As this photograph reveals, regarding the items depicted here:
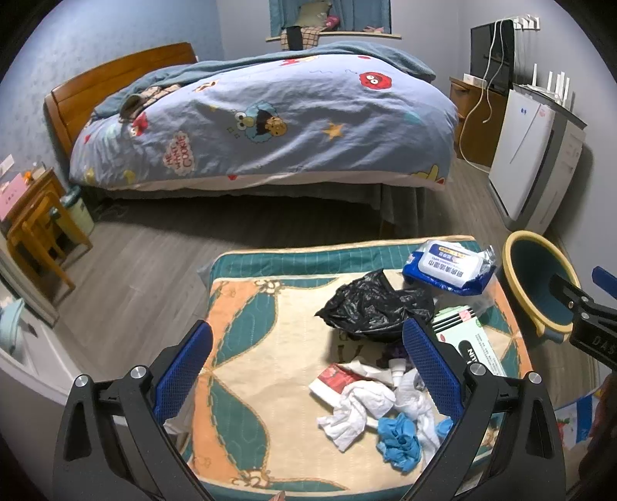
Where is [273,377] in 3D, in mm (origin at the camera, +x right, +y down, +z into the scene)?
(-47, 163, 282)

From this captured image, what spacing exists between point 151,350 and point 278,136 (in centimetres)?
68.9

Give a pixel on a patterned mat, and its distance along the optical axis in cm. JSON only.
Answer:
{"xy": [246, 369], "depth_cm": 29.0}

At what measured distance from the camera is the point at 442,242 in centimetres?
33.7

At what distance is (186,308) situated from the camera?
626 mm

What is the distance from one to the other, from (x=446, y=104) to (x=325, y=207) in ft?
1.88

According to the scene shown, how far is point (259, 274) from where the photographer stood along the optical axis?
398 mm

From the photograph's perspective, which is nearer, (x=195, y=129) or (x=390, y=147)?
(x=390, y=147)

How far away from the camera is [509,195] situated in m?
0.73

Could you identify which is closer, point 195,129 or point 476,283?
point 476,283

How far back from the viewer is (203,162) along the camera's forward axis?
65.5 cm

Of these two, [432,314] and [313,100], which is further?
[313,100]

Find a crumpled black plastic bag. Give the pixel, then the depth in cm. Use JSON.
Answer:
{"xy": [376, 305], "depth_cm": 28.4}

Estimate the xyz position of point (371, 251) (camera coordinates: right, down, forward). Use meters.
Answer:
(0.110, -0.006, 0.410)

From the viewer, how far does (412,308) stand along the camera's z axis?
0.26 metres

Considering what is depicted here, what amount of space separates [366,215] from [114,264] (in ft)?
3.52

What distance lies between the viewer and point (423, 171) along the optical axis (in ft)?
1.43

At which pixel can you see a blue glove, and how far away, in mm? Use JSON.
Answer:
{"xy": [397, 441], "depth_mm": 186}

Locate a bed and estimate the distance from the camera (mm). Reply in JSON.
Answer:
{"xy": [262, 119], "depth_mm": 538}

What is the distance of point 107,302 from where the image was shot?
0.65 m

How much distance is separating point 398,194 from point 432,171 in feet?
0.47
